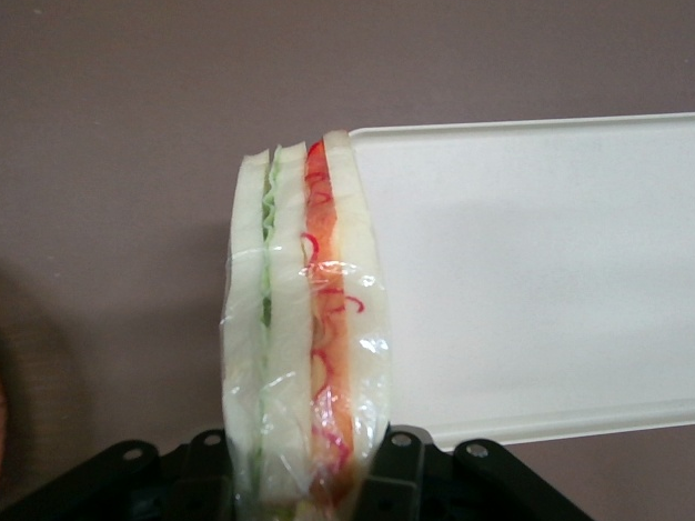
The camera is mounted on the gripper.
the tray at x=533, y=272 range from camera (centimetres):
35.9
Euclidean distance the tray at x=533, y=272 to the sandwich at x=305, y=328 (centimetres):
28.8
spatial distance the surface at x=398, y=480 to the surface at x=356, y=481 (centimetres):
1.5
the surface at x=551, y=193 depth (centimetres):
35.6
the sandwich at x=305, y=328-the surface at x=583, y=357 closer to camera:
sandwich at x=305, y=328
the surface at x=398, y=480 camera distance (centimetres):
9.4
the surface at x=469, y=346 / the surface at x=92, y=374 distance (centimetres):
30.4
